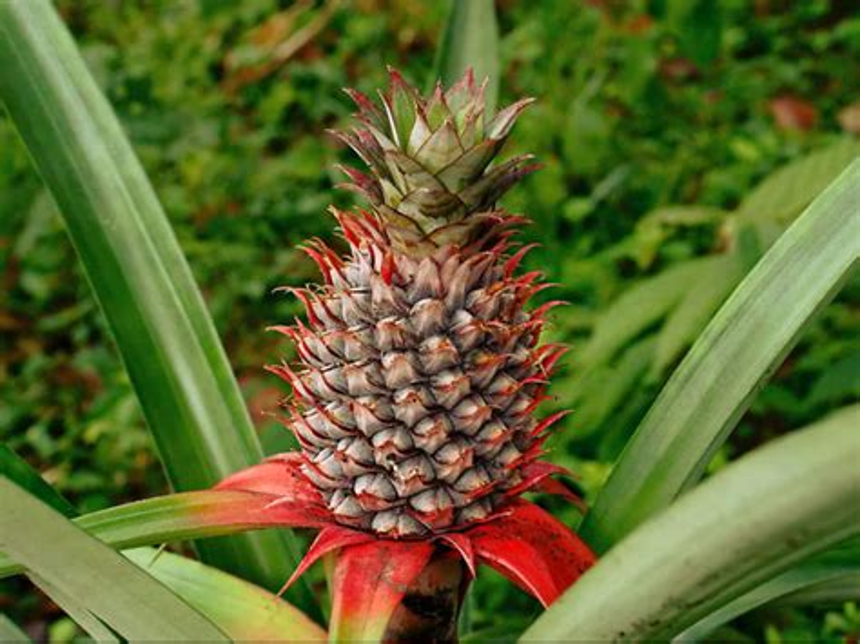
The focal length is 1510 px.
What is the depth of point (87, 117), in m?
0.679
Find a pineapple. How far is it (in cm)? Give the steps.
Location: (420, 381)
Opposite edges: (409, 637), (436, 93)
Size in the image = sqrt((436 - 409)**2 + (637 - 93)**2) = 545 px
Actual size ~ 21.0 cm
Depth = focal length * actual size / size in the image = 1510 * 21.0 / 545 = 58.2 cm
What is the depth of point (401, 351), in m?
0.579
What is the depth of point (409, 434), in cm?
58.1
